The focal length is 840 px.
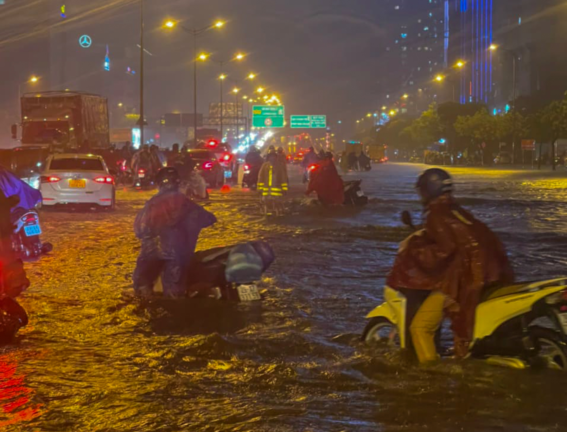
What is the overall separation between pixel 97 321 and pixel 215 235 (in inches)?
308

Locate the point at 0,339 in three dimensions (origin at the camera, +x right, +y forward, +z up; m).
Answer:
(-2.42, 7.15, -1.06)

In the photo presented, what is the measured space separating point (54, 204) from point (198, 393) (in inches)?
640

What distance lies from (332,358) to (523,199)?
805 inches

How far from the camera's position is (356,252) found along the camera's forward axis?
1345cm

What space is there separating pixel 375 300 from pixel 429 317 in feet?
11.3

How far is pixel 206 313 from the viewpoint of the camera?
8.52m

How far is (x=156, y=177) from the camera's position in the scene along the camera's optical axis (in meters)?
8.77

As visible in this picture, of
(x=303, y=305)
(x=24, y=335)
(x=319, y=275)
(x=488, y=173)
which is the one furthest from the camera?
(x=488, y=173)

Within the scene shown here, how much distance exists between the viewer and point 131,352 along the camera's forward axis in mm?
6984

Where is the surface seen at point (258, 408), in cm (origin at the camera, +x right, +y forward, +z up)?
(-16, 541, -125)

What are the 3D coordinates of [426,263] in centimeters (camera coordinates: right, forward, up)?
(98, 571, -32)

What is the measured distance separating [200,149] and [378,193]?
9.03 meters

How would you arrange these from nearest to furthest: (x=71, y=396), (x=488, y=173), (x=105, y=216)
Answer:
1. (x=71, y=396)
2. (x=105, y=216)
3. (x=488, y=173)

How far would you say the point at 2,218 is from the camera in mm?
7816

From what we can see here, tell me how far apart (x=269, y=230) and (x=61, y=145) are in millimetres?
19555

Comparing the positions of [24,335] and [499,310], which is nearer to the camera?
[499,310]

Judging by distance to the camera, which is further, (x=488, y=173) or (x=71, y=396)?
(x=488, y=173)

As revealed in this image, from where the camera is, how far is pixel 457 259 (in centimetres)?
561

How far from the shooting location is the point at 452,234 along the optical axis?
18.4ft

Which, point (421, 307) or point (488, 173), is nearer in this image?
point (421, 307)

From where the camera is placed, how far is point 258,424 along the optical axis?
509cm

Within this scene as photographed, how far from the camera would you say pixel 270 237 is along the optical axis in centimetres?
1559
